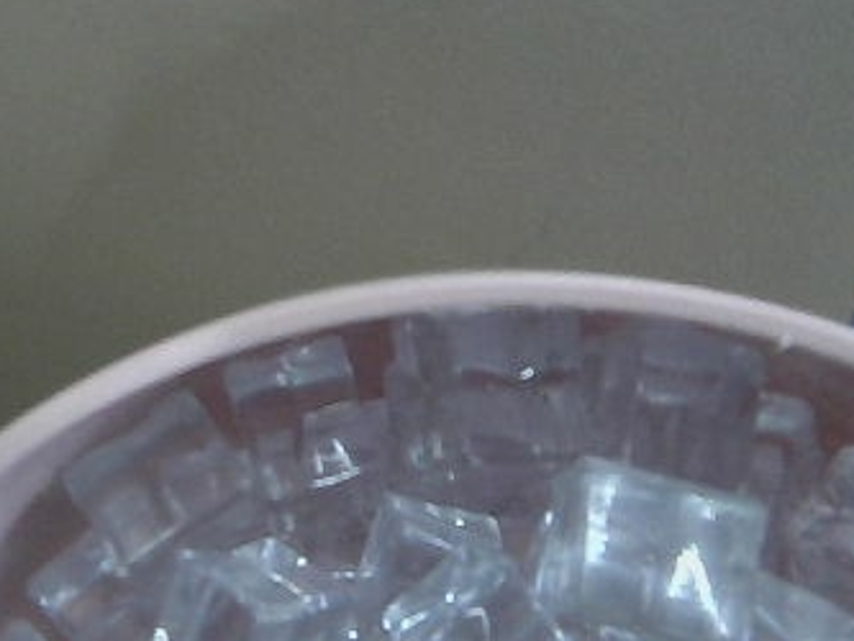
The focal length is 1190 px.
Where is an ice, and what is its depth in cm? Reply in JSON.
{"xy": [644, 552], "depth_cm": 16.9}
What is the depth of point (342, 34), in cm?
22.1
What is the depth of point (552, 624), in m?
0.174
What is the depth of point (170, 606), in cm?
18.7
